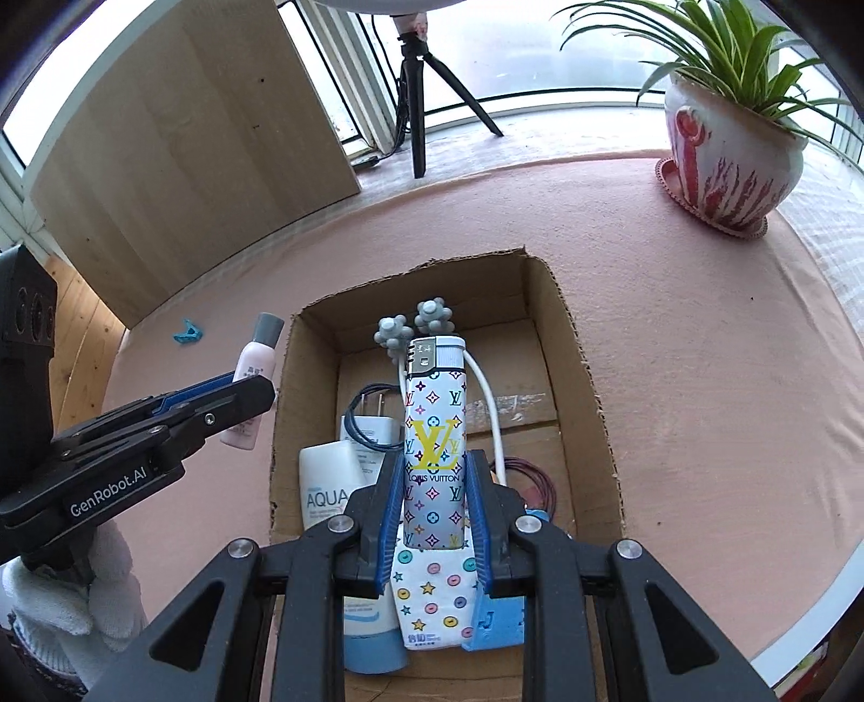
<question>If an object sitting exactly at the photo's centre swapped places with the wooden board @ <193, 142>, which way would that object move, left or right? Answer in JSON.</question>
<answer>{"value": "left"}</answer>
<question>Which half of the photo could you skip when looking for the part of the wooden board @ <193, 142>, right or left? Answer in JSON.</question>
<answer>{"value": "right"}</answer>
